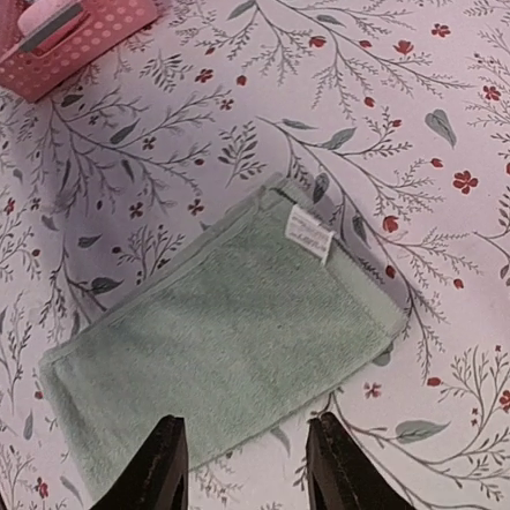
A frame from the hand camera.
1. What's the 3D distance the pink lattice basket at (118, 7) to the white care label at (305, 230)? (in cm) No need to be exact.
That's roughly 31 centimetres.
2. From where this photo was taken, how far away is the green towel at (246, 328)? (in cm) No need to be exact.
Its depth is about 24 centimetres.
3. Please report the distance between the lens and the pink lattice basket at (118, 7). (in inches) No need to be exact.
Looks like 14 inches.
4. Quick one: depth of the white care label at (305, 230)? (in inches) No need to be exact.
About 9 inches.
